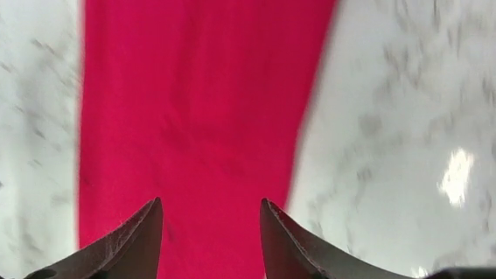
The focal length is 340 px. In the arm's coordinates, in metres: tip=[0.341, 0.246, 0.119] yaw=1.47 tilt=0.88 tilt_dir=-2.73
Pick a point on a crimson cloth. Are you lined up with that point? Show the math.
Crimson cloth: pixel (203, 42)
Spot straight below the gripper: (285, 174)
Offset right in the image: about -0.060 m
Offset up in the image: about 0.092 m
Image right, in the arm's axes = (cos(yaw), sin(yaw)) = (cos(1.47), sin(1.47)) = (0.101, 0.995)
Image up, in the arm's axes = (-sin(yaw), cos(yaw)) = (-0.995, 0.101)
Move = offset right * image right + offset up * image up = -0.060 * (0.101, 0.995) + 0.092 * (-0.995, 0.101) = (-0.098, -0.050) m
New position = tip + move = (0.341, 0.246) + (-0.098, -0.050) = (0.243, 0.196) m
Distance to move = sqrt((-0.098)^2 + (-0.050)^2) = 0.110 m
Lined up (within 0.02 m)? 0.110 >= 0.02, so no
